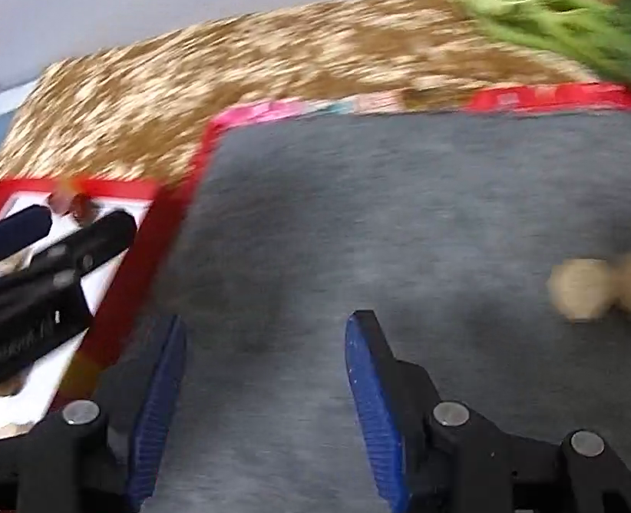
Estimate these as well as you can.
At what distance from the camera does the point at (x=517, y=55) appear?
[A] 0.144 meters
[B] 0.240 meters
B
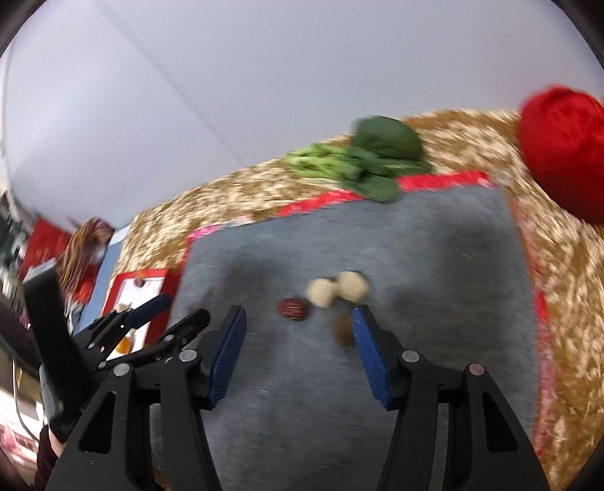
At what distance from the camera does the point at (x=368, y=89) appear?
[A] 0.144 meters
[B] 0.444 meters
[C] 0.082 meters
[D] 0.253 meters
D
